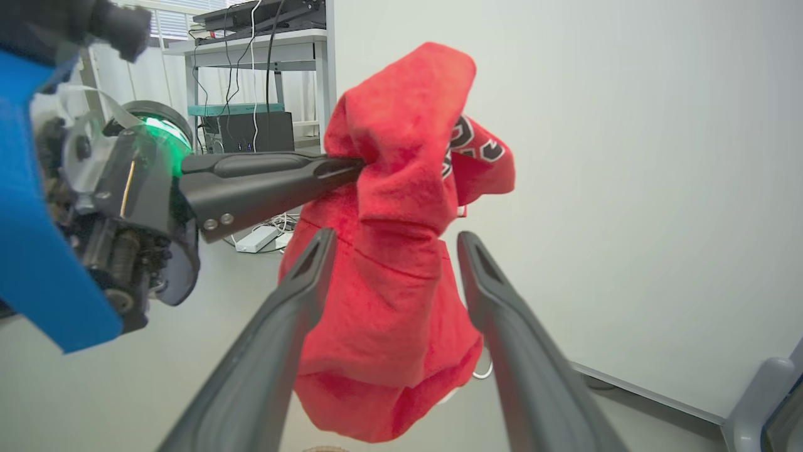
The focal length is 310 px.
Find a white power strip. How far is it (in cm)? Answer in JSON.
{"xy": [263, 236], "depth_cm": 130.6}
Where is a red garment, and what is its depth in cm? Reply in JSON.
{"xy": [394, 341], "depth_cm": 11.6}
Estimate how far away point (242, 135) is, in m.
1.76
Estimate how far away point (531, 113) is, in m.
0.57
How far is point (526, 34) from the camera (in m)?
0.53
